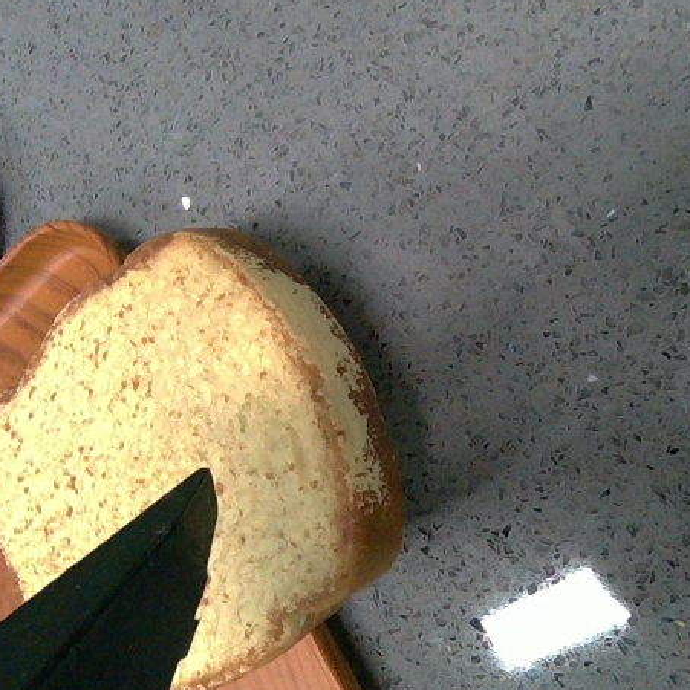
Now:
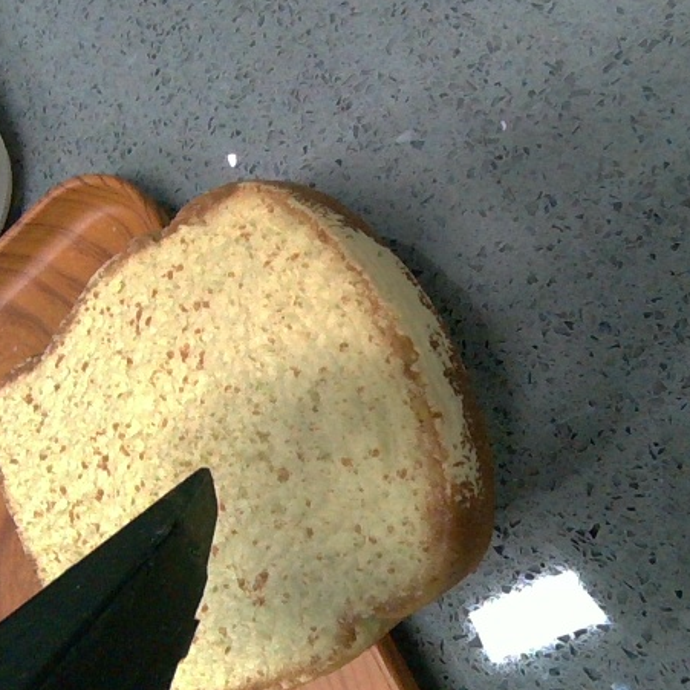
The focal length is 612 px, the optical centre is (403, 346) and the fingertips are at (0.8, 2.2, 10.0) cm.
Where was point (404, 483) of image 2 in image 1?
[316, 492]
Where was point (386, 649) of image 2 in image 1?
[324, 643]
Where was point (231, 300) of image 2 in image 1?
[172, 336]
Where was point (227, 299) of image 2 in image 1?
[168, 334]
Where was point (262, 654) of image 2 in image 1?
[208, 649]
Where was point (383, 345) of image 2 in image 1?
[294, 372]
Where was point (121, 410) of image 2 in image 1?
[85, 435]
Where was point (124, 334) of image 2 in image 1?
[85, 367]
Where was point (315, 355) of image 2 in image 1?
[241, 383]
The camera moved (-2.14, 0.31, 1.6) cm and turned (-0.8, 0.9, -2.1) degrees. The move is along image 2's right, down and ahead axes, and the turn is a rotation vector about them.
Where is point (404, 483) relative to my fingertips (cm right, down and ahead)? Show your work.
Same point in image 1: (316, 492)
Lens distortion: small
With the camera's turn undone = (316, 492) rotated by (0.8, -0.9, 2.1) degrees = (301, 480)
Parallax in x = 301 - 404 = -103 px
Pixels from centre = 301 - 403 = -102 px
Depth = (focal length · move right - pixels from centre · move ahead) / parallax = (612 · (-2.14) - (-102) · 1.6) / (-103) = (-1309.68 - (-163.2)) / (-103) = -1146.48 / (-103) = 11.1 cm
Right of the camera = (x - centre x) · depth / focal length = (404 - 403) · 11.1 / 612 = 0.0 cm
Down from the camera = (y - centre y) · depth / focal length = (483 - 346) · 11.1 / 612 = 2.5 cm
Offset = (right, down, depth) - fingertips = (0.0, 2.5, 11.1) - (0.8, 2.2, 10.0) = (-0.8, 0.3, 1.1) cm
Would the fingertips close on that exact spot? maybe
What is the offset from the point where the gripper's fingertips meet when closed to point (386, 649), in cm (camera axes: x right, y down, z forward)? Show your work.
Same point in image 1: (324, 643)
Lens distortion: small
With the camera's turn undone = (324, 643) rotated by (0.8, -0.9, 2.1) degrees = (304, 630)
Parallax in x = 304 - 386 = -82 px
Pixels from centre = 304 - 403 = -99 px
Depth = (focal length · move right - pixels from centre · move ahead) / parallax = (612 · (-2.14) - (-99) · 1.6) / (-82) = (-1309.68 - (-158.4)) / (-82) = -1151.28 / (-82) = 14.0 cm
Right of the camera = (x - centre x) · depth / focal length = (386 - 403) · 14.0 / 612 = -0.4 cm
Down from the camera = (y - centre y) · depth / focal length = (649 - 346) · 14.0 / 612 = 6.9 cm
Offset = (right, down, depth) - fingertips = (-0.4, 6.9, 14.0) - (0.8, 2.2, 10.0) = (-1.2, 4.7, 4.0) cm
Would the fingertips close on that exact spot? no
